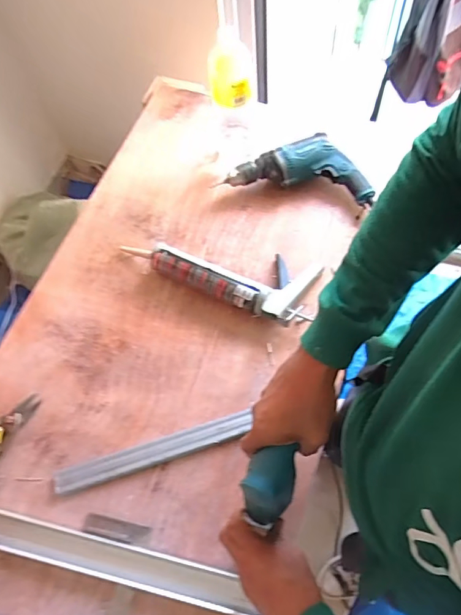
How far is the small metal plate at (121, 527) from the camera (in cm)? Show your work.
Opposite edges: (83, 522), (148, 537)
Real span: about 10.4 cm
Span in pixels = sqrt((148 - 83)^2 + (537 - 522)^2) = 67 px
Focal length: about 450 px
Distance = focal length * real span / span in pixels = 450 * 10.4 / 67 = 69.9 cm
